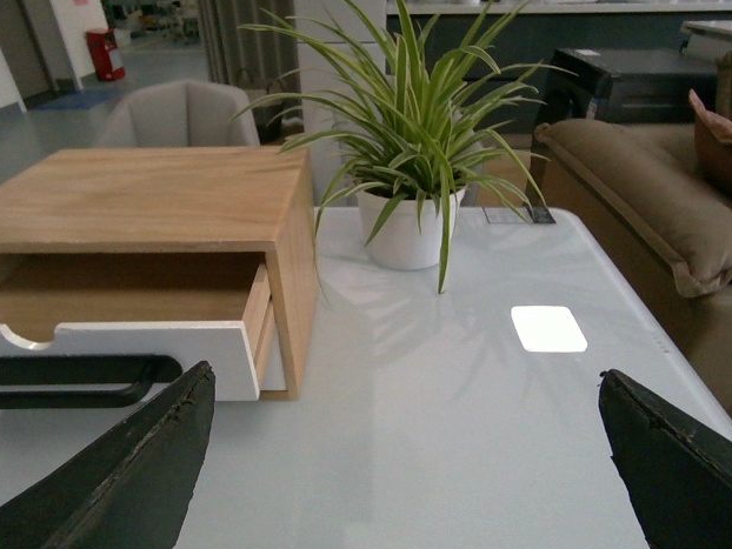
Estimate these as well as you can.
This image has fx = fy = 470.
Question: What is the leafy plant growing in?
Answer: A white pot

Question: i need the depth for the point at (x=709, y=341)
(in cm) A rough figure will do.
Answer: about 102 cm

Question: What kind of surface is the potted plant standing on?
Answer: A smooth white tabletop

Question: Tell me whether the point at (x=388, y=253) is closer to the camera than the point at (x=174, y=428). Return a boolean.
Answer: false

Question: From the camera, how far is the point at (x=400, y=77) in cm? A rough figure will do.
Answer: about 63 cm

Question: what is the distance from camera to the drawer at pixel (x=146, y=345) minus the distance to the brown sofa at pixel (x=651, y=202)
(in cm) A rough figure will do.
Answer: about -83 cm

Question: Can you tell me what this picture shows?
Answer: A white table holds a wooden box with an open drawer, a potted plant with long striped leaves and a small white square, with dark gripper fingers at the lower edges and seating behind.

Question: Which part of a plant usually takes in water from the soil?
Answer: The roots

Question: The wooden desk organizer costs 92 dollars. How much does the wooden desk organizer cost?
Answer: The wooden desk organizer costs 92 dollars.

